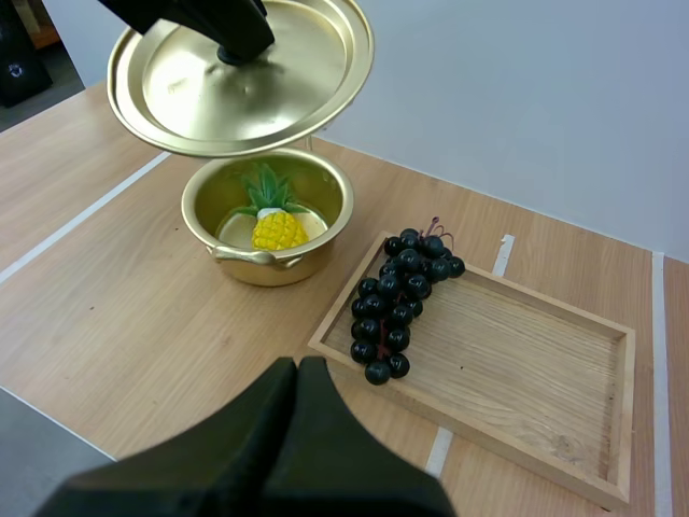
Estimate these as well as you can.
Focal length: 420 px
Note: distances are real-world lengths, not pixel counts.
The distance of the spot at pixel (223, 157) from the spot at pixel (177, 422) is about 9 inches.
The range from the camera to the spot at pixel (467, 275) is 17 inches.
From the lens, the spot at pixel (377, 316) is about 14 inches away.
Comparing the spot at pixel (621, 369) with the spot at pixel (64, 127), the nearer to the camera is the spot at pixel (621, 369).
